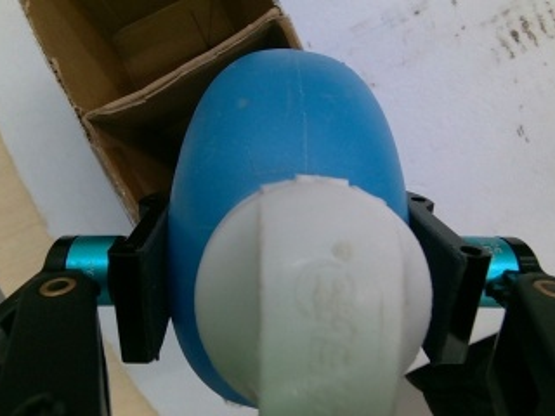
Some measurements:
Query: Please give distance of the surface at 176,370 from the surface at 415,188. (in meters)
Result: 0.275 m
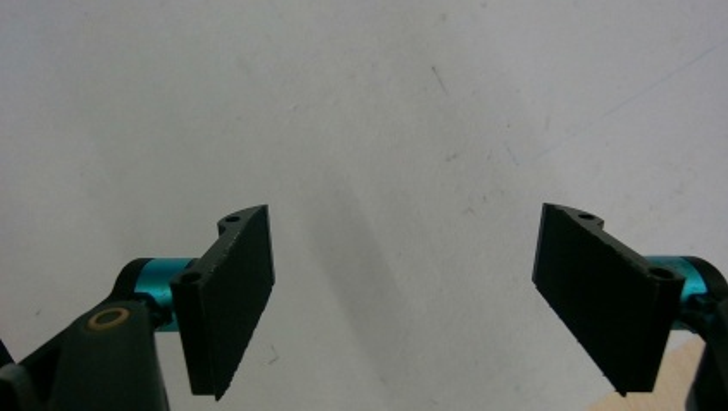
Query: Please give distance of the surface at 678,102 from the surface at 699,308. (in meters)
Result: 0.180 m
